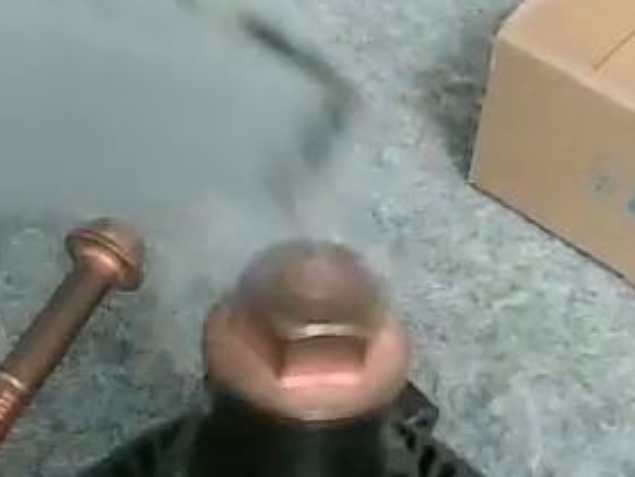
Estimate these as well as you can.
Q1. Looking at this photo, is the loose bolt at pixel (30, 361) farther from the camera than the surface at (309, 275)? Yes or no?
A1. yes

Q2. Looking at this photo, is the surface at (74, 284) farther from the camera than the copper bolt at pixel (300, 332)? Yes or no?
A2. yes

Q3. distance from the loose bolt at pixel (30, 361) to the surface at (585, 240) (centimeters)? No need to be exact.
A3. 14 cm

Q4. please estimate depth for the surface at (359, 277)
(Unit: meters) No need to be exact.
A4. 0.10 m

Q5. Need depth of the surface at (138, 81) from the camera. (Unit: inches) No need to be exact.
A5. 3 in

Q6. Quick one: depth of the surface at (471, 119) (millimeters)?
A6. 296 mm

